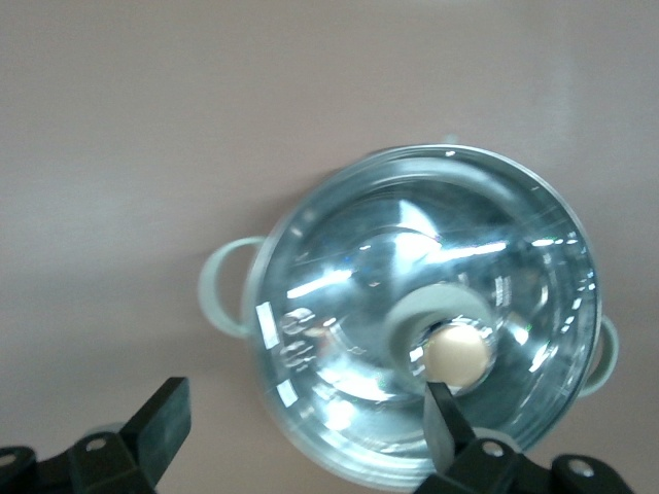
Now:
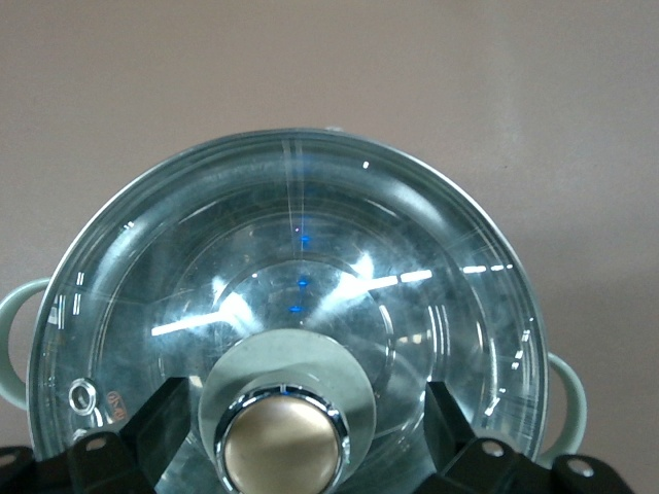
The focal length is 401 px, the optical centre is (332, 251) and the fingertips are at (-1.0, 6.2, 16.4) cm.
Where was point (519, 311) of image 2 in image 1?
[579, 271]
